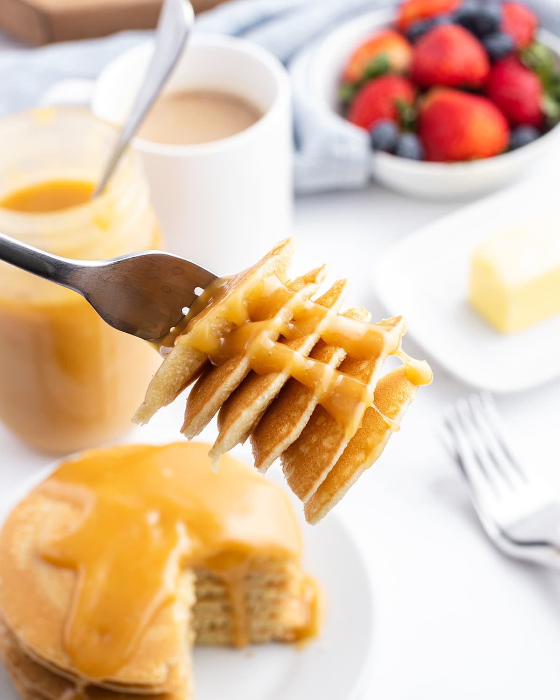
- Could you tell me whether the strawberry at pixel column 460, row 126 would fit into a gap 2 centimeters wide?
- no
